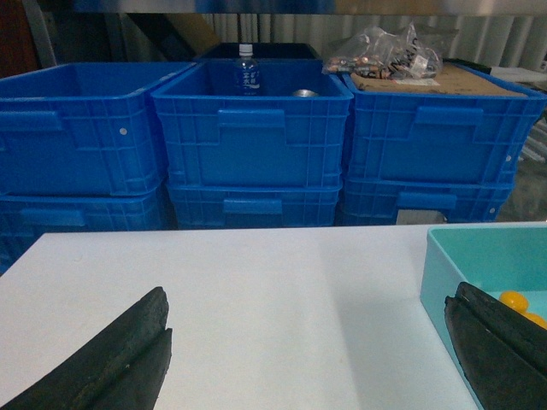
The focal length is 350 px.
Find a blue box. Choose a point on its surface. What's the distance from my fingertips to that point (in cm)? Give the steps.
Where the fingertips would meet: pixel (311, 291), depth ≈ 10.0 cm
Blue box: pixel (276, 138), depth ≈ 56.6 cm
Ahead = object depth − fingertip depth = 56.6 − 10.0 = 46.6 cm
Right of the fingertips ≈ -1.7 cm
Down from the fingertips ≈ -14.5 cm
Straight-line distance = √(ahead² + right² + down²) = √(46.6² + (-1.7)² + (-14.5)²) = 48.8 cm
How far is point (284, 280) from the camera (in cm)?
48.1
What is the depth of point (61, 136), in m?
0.519
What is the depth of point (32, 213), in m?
0.578
